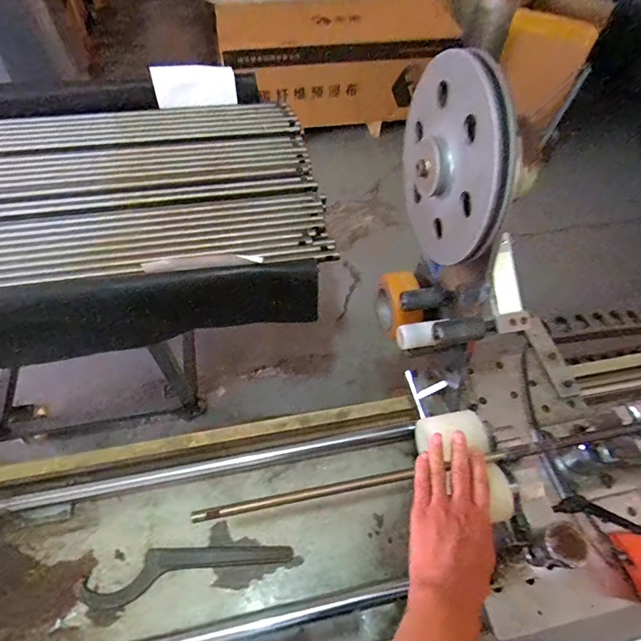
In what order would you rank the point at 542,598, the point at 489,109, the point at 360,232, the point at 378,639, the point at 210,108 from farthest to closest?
the point at 360,232
the point at 210,108
the point at 378,639
the point at 542,598
the point at 489,109

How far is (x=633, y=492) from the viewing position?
2.191ft

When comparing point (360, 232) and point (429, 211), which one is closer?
point (429, 211)

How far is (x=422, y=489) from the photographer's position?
486mm

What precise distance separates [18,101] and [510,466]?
263.5 centimetres

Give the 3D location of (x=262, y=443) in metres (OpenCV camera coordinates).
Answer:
(-0.107, 0.226, 0.776)

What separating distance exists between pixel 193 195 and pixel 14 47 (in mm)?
1759

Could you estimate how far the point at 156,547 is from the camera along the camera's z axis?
686 mm

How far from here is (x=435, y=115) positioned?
0.509 meters

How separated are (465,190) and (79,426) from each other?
1511 millimetres

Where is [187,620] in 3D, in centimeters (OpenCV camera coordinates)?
(-20.1, 45.4, 63.9)

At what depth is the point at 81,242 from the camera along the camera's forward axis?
90.1cm

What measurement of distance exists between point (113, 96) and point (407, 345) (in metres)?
2.466

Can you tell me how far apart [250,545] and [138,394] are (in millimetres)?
1129

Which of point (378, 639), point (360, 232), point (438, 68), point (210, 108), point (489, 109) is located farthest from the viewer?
point (360, 232)

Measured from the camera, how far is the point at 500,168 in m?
0.397

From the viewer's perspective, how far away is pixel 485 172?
41.3 centimetres

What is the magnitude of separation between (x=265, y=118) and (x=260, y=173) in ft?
0.714

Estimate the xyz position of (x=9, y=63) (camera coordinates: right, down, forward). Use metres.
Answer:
(-1.457, -1.206, 1.980)

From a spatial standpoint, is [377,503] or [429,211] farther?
[377,503]

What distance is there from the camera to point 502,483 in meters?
0.517

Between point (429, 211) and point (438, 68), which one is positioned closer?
point (438, 68)

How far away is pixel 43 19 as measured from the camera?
2.028 meters
